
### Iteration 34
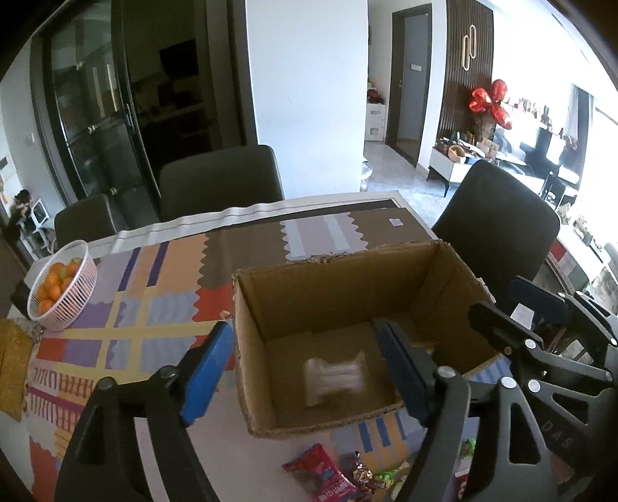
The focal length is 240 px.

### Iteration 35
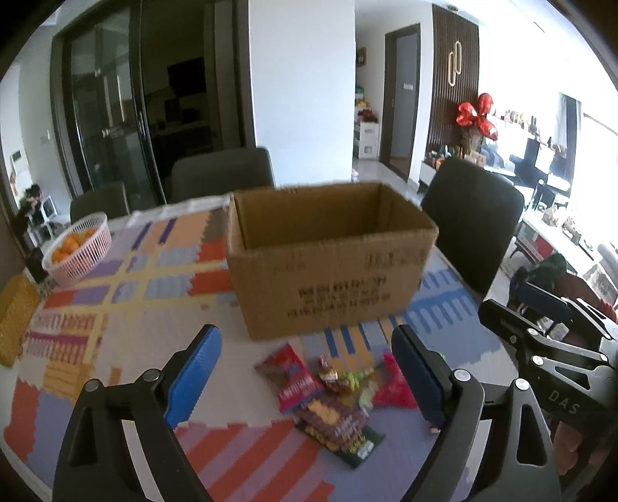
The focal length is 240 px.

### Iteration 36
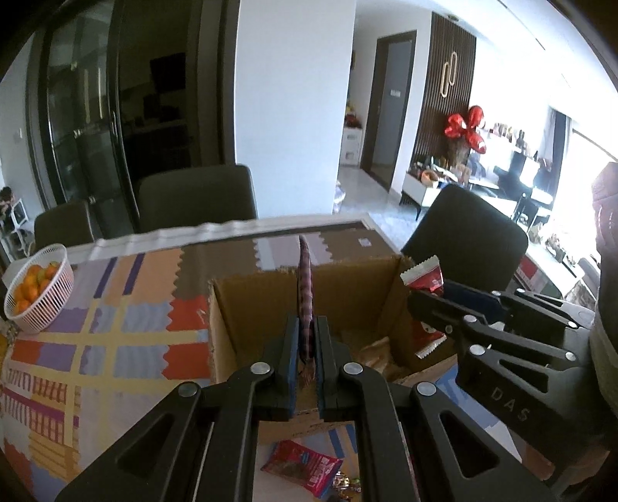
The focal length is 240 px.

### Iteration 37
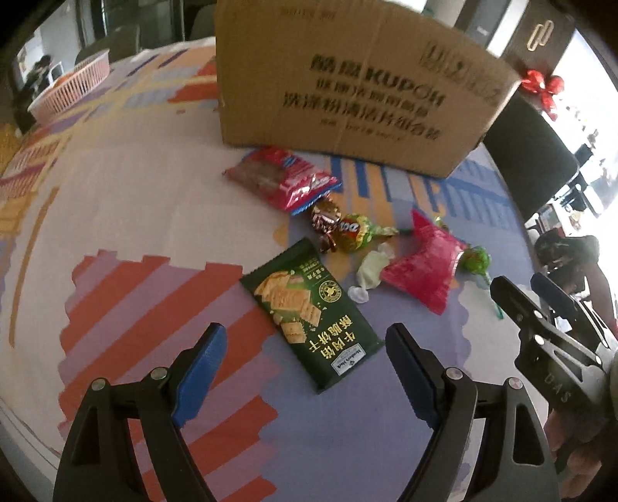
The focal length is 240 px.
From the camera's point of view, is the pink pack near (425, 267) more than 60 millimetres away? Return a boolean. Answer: true
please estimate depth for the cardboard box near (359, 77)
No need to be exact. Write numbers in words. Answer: one hundred twenty-four millimetres
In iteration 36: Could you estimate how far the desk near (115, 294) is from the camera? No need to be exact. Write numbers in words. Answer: three hundred sixty-seven millimetres
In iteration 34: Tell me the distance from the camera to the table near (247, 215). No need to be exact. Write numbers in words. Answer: five hundred forty-two millimetres
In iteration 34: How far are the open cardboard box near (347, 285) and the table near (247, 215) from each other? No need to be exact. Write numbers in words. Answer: three hundred sixty-five millimetres
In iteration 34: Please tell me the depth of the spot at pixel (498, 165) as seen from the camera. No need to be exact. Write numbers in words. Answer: one thousand eight hundred forty-five millimetres
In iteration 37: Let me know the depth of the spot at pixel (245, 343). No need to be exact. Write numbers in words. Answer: one hundred thirty-three millimetres
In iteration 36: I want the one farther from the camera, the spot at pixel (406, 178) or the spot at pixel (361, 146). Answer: the spot at pixel (361, 146)
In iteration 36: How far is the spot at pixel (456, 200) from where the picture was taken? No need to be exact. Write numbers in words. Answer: six hundred forty-nine millimetres
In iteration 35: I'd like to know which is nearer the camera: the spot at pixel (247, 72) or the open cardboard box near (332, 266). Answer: the open cardboard box near (332, 266)
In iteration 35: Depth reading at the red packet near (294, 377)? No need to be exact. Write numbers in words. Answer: two hundred forty-nine millimetres
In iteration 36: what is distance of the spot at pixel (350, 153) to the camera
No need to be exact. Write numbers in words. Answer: three thousand two hundred fifty-one millimetres
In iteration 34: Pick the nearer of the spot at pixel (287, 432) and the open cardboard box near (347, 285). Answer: the spot at pixel (287, 432)
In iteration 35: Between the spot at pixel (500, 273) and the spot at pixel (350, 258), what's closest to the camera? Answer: the spot at pixel (350, 258)
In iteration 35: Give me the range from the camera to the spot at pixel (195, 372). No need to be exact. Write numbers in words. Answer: seventy-nine millimetres
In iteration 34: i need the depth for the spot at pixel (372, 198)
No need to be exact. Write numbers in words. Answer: five hundred eighty-one millimetres
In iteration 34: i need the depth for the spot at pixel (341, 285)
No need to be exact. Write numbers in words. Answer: two hundred fifty-five millimetres
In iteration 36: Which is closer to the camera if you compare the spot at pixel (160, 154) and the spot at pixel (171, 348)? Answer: the spot at pixel (171, 348)
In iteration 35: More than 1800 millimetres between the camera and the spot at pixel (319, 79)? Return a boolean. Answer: false
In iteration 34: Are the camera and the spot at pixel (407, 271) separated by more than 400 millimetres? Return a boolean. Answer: false
